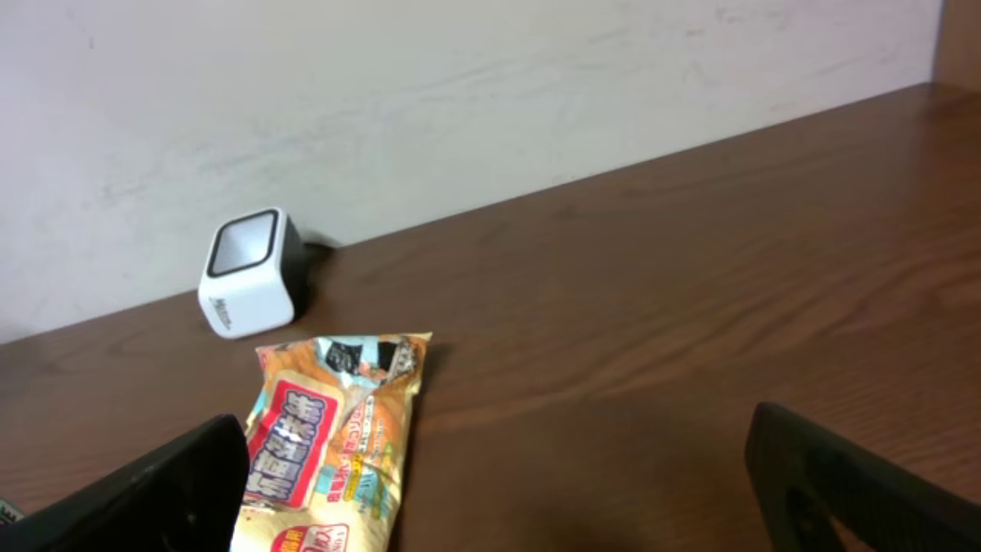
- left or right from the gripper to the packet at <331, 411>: Left
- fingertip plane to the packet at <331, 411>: 17.7 centimeters
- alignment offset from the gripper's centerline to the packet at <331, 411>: Left by 9.8 centimeters / down by 13.8 centimeters
